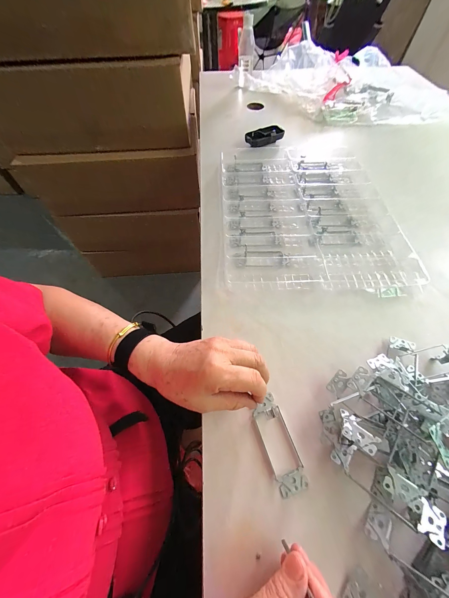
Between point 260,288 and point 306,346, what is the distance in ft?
0.407

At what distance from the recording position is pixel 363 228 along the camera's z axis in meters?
0.460

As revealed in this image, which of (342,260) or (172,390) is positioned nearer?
(172,390)

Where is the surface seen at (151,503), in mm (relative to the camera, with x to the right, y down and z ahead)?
(-96, 270, 296)

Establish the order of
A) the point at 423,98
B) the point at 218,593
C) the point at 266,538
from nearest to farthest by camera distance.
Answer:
the point at 218,593
the point at 266,538
the point at 423,98

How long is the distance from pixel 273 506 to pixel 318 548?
5.3 cm

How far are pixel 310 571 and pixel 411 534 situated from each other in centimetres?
13.6

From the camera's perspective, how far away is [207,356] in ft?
0.785

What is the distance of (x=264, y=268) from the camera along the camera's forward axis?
416 mm

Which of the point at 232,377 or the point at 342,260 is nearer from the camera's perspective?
the point at 232,377

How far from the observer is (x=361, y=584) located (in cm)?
21.5

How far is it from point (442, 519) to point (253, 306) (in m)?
0.307

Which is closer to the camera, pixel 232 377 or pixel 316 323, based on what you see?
pixel 232 377

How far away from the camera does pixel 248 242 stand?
0.441 metres

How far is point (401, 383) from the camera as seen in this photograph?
0.894ft

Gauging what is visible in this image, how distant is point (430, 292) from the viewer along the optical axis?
0.386 meters

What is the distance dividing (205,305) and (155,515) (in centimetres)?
29.1

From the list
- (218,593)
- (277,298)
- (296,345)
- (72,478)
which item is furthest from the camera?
(277,298)

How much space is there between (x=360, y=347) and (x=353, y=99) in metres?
0.838

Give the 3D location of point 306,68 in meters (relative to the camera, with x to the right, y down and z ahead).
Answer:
(0.301, -0.848, 0.825)

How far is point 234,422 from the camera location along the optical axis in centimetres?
29.2

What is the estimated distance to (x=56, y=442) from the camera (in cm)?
18.0

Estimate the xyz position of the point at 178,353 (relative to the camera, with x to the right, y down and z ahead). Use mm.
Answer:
(-54, 64, 262)
